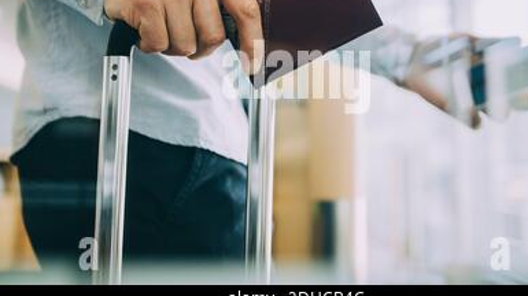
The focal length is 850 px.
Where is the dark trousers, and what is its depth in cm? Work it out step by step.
Location: (155, 198)
Opposite edges: (21, 181), (243, 214)
Size in the image = sqrt((243 - 21)^2 + (214 - 181)^2) = 224 px
True size ≈ 29.9 cm
Distance = focal length * true size / size in the image = 850 * 29.9 / 224 = 113.5 cm
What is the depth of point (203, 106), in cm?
115.5
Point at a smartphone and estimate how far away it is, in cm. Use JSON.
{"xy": [523, 69], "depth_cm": 113.3}
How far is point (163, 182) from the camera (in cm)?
111.7
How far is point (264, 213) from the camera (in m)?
0.999
